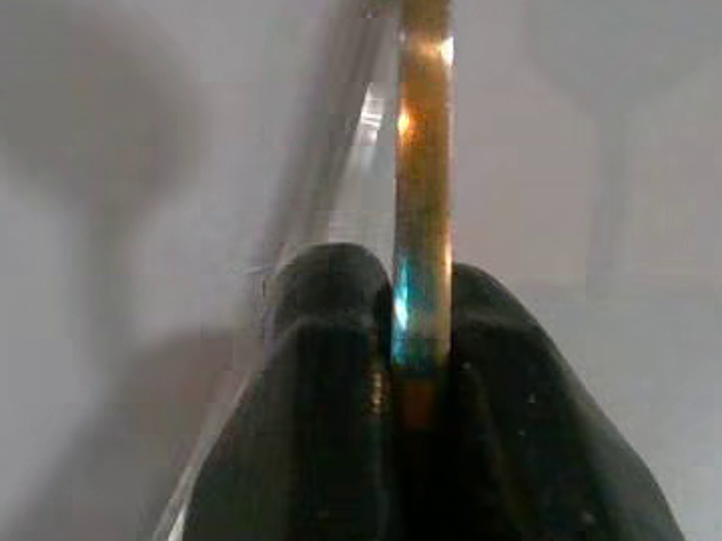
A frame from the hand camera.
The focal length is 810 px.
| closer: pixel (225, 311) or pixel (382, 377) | Pixel (382, 377). |
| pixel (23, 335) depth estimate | 125 mm. |
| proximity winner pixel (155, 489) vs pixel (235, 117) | Pixel (155, 489). |
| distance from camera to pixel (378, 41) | 145 mm. |
